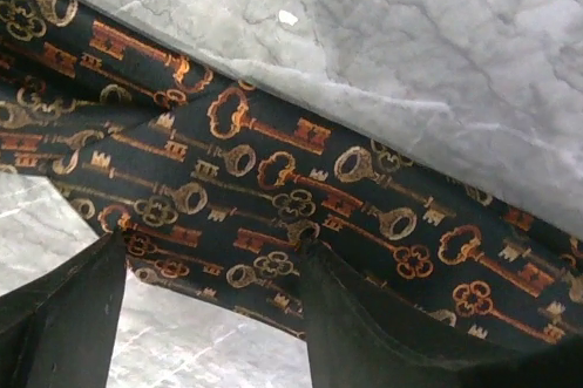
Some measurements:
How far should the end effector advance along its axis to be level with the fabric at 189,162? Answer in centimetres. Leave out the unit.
0.9
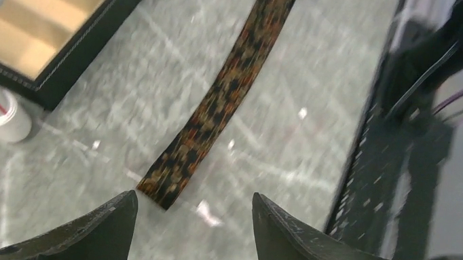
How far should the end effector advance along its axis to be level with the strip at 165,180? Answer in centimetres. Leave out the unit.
7.6
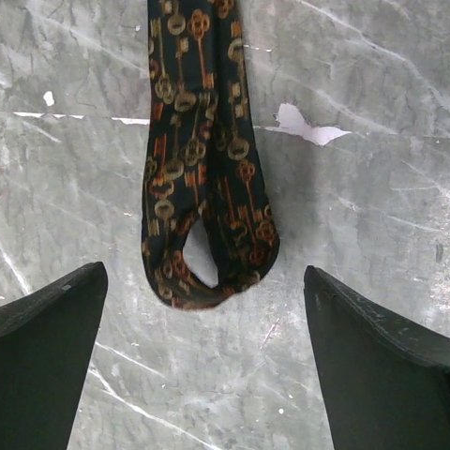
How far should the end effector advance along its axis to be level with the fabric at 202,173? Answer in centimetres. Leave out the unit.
4.6
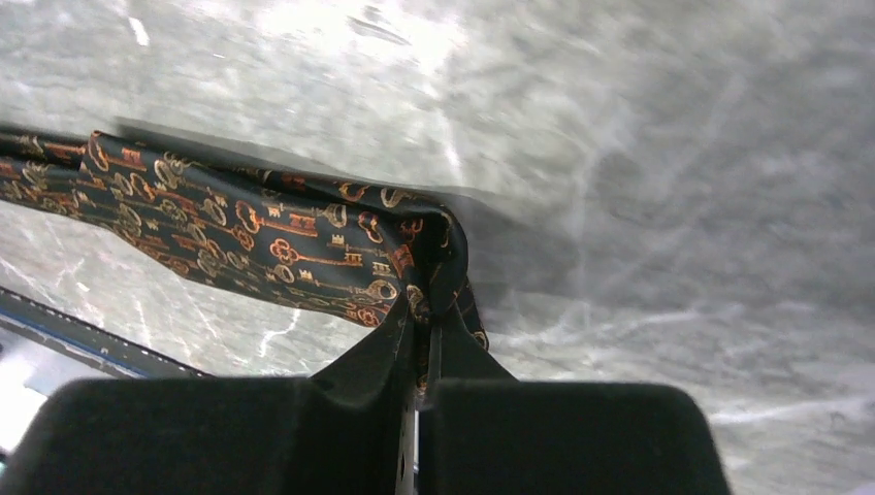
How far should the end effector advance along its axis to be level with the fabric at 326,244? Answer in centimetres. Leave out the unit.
1.8
